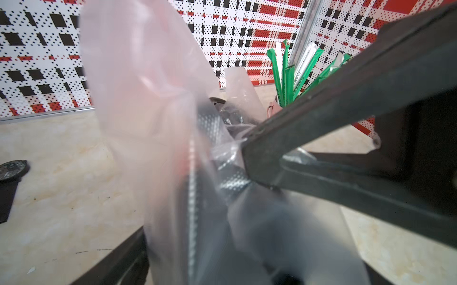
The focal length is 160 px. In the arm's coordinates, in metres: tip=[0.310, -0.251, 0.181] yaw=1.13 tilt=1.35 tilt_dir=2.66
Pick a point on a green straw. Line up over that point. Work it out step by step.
Green straw: at (275, 70)
Where the gripper would land: below the picture
Offset right in the picture: about 0.080 m
Offset up in the picture: about 0.258 m
Picture right, in the arm's axes = (cos(yaw), sin(yaw)) = (cos(1.13), sin(1.13)) = (0.427, 0.904)
Picture up, in the arm's axes = (-sin(yaw), cos(yaw)) = (-0.904, 0.427)
Move = offset right * picture right + offset up * picture up = 0.080 * (0.427, 0.904) + 0.258 * (-0.904, 0.427) = (-0.199, 0.182) m
Goal = tip + move = (0.310, -0.251) + (-0.199, 0.182) = (0.111, -0.069) m
Length of the move = sqrt((-0.199)^2 + 0.182^2) = 0.270 m
Lined up already (within 0.02 m)? 0.270 >= 0.02, so no
